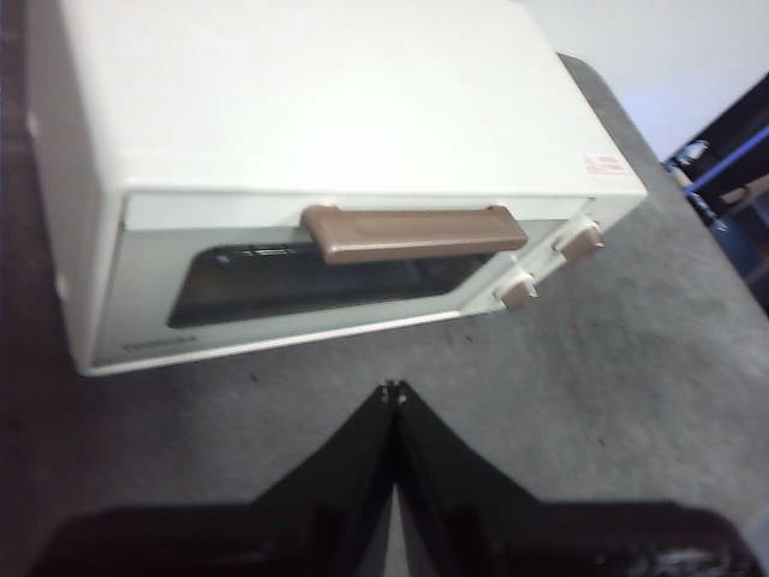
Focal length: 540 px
[request] If the end effector should aim straight at the handle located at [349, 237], what in-plane move is needed in m?
[reply] 0.020 left and 0.007 up
[request] depth of the handle
I need it in m. Digits only.
[reply] 0.248
